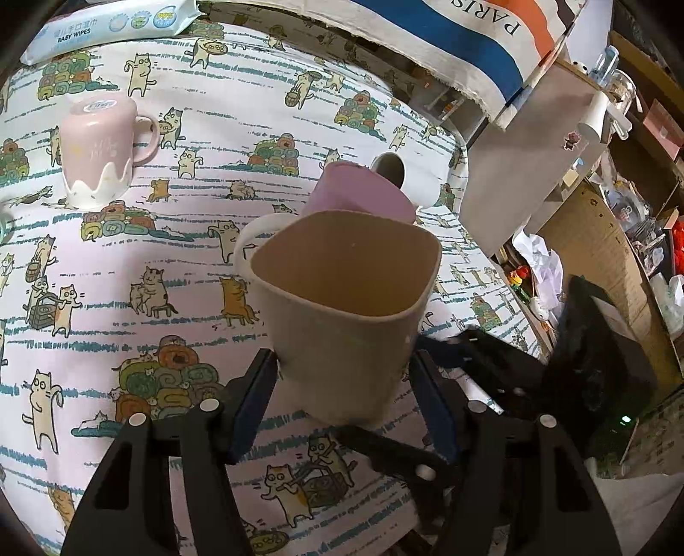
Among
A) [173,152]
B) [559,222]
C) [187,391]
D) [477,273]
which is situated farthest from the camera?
[559,222]

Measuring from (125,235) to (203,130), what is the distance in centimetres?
16.2

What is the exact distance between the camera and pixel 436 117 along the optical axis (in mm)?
373

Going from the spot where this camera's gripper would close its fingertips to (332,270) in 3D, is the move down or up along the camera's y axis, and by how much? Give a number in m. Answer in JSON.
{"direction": "up", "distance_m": 0.043}

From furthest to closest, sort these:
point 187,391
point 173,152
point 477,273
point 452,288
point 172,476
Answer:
point 477,273
point 452,288
point 173,152
point 187,391
point 172,476

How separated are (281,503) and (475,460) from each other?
116 mm

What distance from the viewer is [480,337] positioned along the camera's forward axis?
174 millimetres

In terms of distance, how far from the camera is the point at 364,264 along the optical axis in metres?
0.13

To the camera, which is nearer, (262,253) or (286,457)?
(262,253)

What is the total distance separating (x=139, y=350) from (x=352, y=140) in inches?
14.70

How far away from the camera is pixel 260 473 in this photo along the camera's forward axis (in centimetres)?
11.6

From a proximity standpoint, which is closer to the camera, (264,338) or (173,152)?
(264,338)

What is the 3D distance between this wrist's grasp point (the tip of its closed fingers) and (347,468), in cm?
8.1

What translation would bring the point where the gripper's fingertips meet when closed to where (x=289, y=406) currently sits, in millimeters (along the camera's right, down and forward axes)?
(-32, 41, 21)

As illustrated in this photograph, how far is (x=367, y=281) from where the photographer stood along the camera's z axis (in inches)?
5.34

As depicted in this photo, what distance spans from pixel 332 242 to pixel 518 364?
0.15 m

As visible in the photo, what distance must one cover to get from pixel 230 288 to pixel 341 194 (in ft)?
0.35

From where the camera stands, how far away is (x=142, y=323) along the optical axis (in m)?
0.14

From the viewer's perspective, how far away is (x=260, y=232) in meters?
0.17

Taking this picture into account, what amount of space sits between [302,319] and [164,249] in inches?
6.33

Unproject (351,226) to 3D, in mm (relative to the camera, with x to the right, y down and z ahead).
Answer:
(5, -29, 128)

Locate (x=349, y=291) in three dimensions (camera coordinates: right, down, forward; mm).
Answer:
(5, 3, 140)

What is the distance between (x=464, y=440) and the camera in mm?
61

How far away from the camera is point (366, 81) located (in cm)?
34.6

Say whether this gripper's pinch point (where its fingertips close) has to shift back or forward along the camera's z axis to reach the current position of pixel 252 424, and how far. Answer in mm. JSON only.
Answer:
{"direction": "back", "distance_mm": 52}

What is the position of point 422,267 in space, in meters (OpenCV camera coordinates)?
(0.038, -0.008, 0.117)
